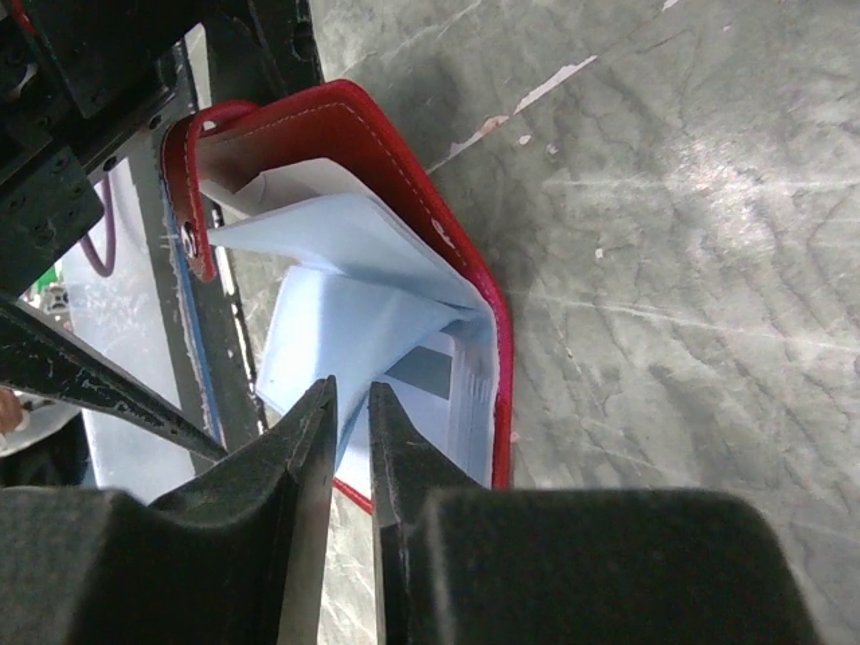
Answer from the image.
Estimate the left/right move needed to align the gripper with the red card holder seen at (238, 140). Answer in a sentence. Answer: Centering the tool tip on the red card holder seen at (238, 140) calls for a sideways translation of 2.9 centimetres to the left.
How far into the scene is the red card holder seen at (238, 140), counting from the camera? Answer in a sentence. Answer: The range from the camera to the red card holder seen at (238, 140) is 14.7 centimetres.
